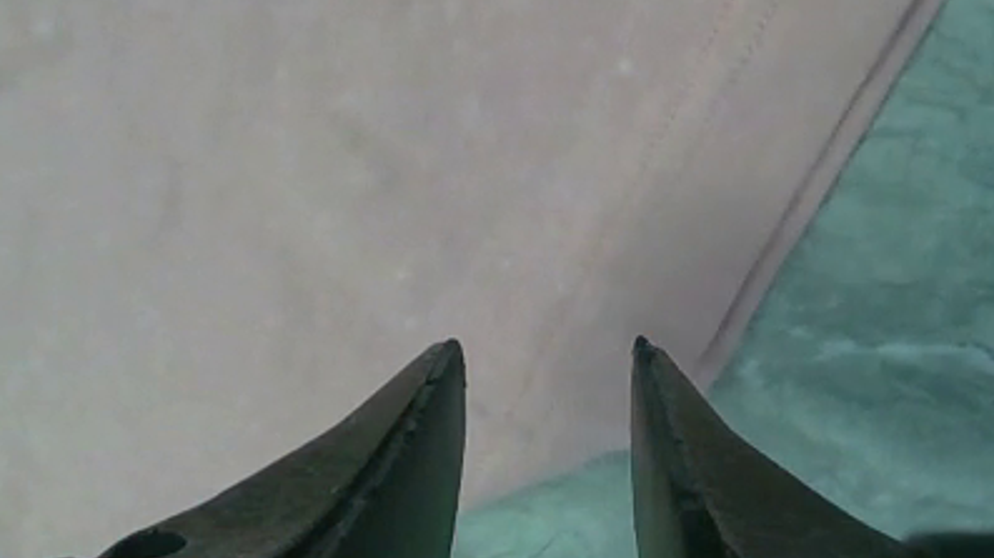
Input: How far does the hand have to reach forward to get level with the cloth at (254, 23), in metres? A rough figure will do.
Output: The fingertips would come level with the cloth at (254, 23) after a forward move of 0.07 m.
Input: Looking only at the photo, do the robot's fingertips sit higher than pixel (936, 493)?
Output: Yes.
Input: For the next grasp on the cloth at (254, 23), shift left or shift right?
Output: Relative to the end effector, the cloth at (254, 23) falls on the left.
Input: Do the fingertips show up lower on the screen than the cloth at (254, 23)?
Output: Yes.
